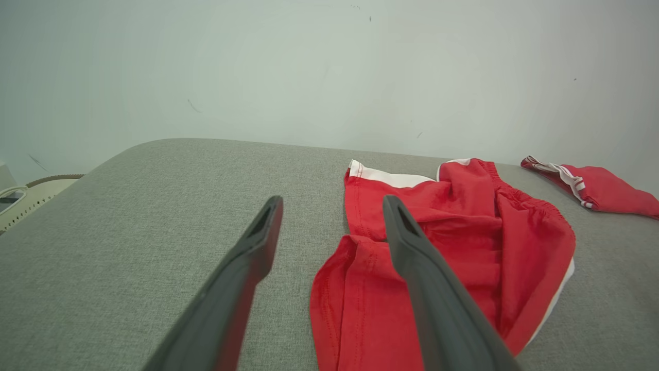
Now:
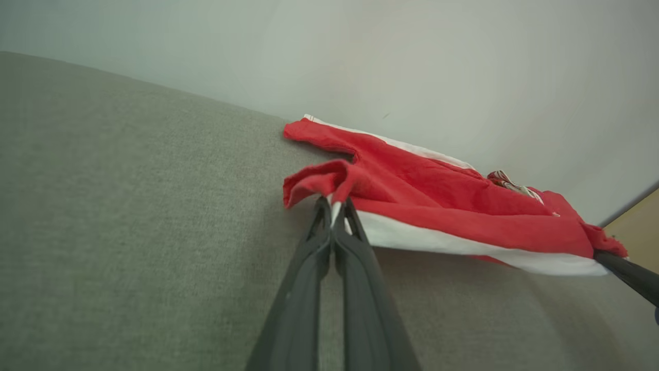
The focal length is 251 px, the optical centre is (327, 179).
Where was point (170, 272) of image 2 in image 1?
[295, 216]
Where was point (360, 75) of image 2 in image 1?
[390, 108]
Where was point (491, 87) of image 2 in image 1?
[507, 90]
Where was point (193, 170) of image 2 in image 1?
[294, 177]
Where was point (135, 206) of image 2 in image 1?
[272, 194]
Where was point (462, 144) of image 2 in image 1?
[498, 143]
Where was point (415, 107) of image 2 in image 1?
[442, 121]
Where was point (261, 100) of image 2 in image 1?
[321, 142]
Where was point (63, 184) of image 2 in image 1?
[239, 188]
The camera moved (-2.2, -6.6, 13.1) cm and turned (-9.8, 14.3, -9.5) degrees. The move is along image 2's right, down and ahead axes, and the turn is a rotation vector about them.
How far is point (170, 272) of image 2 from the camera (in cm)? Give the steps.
Match in image 1: (295, 216)
Lens distortion: small
Without the rotation = (295, 216) rotated by (9.8, -14.3, 9.5) degrees = (226, 162)
Shift in y = 162 − 272 = -110 px
Pixels from centre = 162 − 179 = -17 px
Depth = (focal length × move down − pixels from centre × move ahead) / shift = (251 × (-6.6) − (-17) × 13.1) / (-110) = (-1656.6 − (-222.7)) / (-110) = -1433.9 / (-110) = 13.0 cm
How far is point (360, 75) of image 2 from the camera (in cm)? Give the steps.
Match in image 1: (390, 108)
Lens distortion: small
Without the rotation = (390, 108) rotated by (9.8, -14.3, 9.5) degrees = (343, 69)
Shift in x = 343 − 360 = -17 px
Pixels from centre = 343 − 327 = 16 px
Depth = (focal length × move right − pixels from centre × move ahead) / shift = (251 × (-2.2) − 16 × 13.1) / (-17) = (-552.2 − 209.6) / (-17) = -761.8 / (-17) = 44.8 cm
